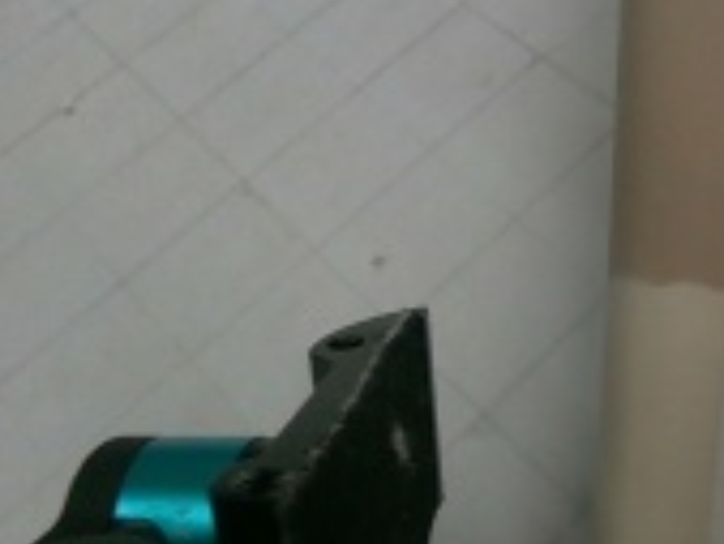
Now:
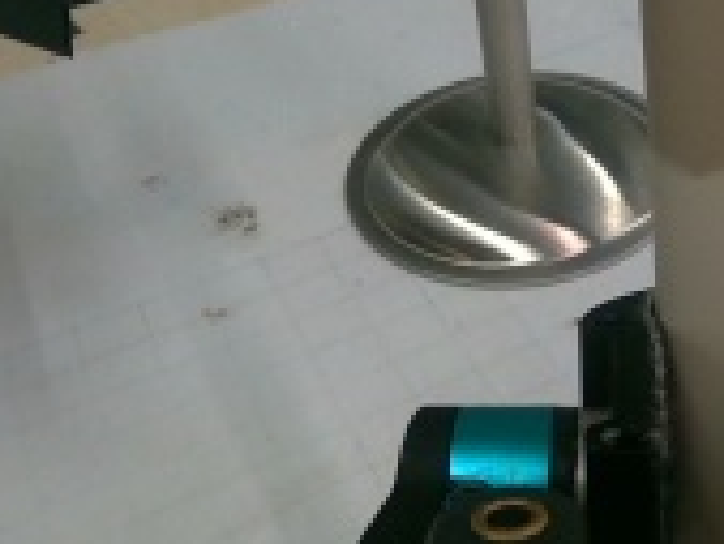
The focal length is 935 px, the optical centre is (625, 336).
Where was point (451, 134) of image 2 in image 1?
out of view
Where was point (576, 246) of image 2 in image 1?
out of view
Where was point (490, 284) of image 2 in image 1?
out of view
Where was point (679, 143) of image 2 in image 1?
moved
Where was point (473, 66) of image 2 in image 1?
out of view
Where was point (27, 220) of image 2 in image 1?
out of view
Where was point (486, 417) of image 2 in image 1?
on the gripper
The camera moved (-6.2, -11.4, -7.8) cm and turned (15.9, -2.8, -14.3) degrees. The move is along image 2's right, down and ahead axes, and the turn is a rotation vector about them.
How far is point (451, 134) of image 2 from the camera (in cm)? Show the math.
Same point in image 1: out of view, so can't triangulate
Estimated depth ≈ 41.5 cm
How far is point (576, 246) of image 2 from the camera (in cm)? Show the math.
Same point in image 1: out of view, so can't triangulate
Estimated depth ≈ 36.8 cm
